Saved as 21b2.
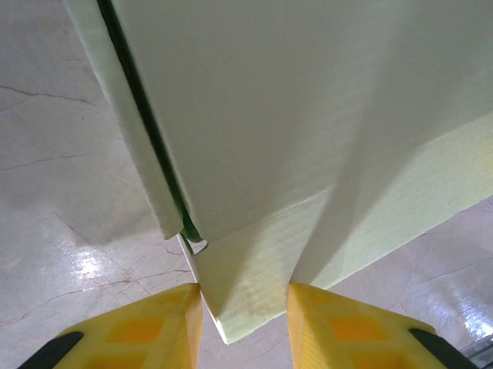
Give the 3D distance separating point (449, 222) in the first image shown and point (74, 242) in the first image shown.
Approx. 0.210 m.
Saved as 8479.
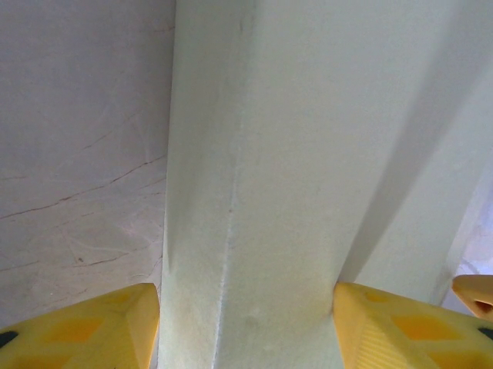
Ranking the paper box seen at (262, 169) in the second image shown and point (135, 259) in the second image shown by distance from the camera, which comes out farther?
Point (135, 259) in the second image shown.
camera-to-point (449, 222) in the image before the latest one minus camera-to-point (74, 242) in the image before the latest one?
Approx. 0.088 m.
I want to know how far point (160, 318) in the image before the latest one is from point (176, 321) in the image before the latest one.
Approx. 0.004 m.
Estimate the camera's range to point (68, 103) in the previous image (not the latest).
Approx. 0.090 m.
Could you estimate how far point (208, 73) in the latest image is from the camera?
Approx. 0.062 m.
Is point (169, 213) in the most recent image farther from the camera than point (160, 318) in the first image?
Yes.
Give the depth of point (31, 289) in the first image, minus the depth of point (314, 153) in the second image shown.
0.035 m.
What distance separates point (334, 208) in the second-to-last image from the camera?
Approx. 0.094 m.
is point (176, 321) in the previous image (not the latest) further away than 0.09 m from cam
No.
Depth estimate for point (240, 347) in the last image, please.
Approx. 0.079 m.
